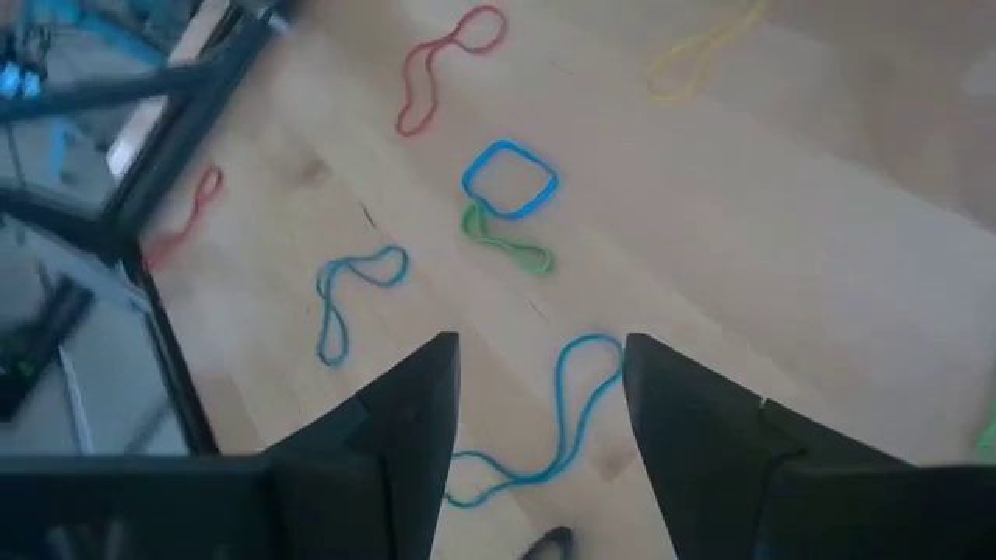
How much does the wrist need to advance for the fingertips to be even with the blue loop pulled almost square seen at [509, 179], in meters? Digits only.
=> 0.233
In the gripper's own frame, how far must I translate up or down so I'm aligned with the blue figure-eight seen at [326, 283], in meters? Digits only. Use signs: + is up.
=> -0.087
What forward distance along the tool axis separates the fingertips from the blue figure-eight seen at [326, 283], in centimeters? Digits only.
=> 26.9
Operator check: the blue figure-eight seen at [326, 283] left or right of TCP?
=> left
